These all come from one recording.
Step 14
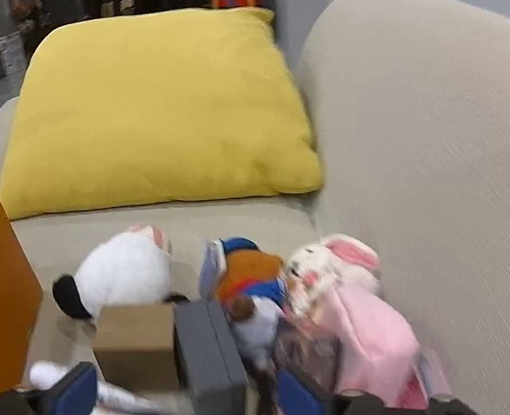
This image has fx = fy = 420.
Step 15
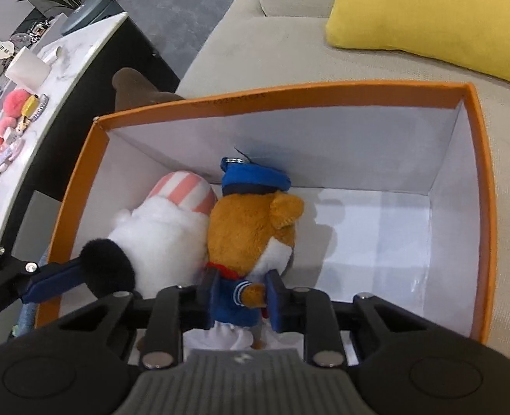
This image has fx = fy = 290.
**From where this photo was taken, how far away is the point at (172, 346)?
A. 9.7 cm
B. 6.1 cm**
B. 6.1 cm

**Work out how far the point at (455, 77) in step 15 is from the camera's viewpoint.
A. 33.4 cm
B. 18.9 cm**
B. 18.9 cm

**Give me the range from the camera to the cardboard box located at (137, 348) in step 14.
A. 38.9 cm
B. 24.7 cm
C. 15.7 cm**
B. 24.7 cm

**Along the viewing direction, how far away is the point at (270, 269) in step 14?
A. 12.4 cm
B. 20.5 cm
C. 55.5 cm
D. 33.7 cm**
D. 33.7 cm

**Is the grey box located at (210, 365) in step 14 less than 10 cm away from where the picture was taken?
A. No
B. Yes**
A. No

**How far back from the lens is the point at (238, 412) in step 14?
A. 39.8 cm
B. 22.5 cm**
B. 22.5 cm

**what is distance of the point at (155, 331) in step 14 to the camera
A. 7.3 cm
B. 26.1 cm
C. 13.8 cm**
B. 26.1 cm

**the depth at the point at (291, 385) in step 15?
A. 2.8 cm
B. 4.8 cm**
B. 4.8 cm

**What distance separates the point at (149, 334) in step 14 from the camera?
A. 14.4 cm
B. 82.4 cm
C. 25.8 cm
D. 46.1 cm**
C. 25.8 cm

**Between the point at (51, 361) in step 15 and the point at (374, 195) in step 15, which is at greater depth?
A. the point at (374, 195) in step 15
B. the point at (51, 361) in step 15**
A. the point at (374, 195) in step 15

